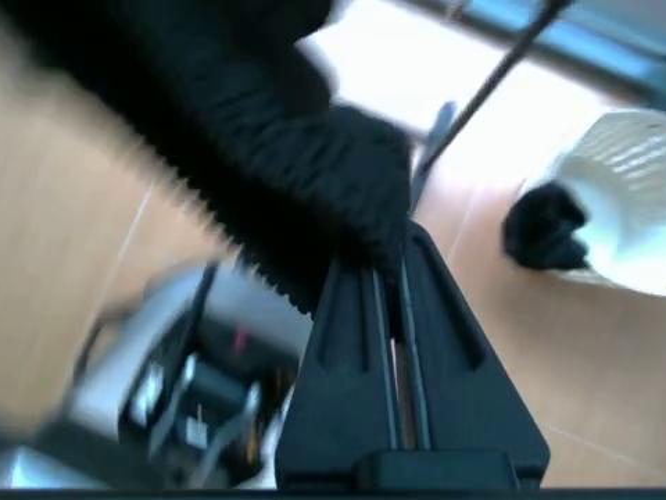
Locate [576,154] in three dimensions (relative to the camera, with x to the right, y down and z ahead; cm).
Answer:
(57.1, -22.2, 102.8)

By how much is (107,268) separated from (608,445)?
1.437 metres

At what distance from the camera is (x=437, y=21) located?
126.2 centimetres

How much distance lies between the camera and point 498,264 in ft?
4.008

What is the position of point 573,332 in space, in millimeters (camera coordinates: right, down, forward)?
(663, 227, 1207)

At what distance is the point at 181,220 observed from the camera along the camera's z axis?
1242 millimetres

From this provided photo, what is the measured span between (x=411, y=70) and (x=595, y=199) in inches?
24.03

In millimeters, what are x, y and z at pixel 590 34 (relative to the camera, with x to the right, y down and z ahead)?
(711, -596, 1206)

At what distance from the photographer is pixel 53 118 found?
126.7 cm

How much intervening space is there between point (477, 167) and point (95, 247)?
3.514ft

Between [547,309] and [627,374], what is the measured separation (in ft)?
0.937

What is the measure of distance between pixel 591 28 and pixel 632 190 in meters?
0.462

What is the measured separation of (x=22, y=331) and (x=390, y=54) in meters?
1.245

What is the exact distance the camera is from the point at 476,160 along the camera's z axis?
1.242 meters

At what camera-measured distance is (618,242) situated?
116.1cm

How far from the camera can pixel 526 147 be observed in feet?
4.078

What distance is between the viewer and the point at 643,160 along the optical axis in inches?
40.28

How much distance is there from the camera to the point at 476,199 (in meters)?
1.235
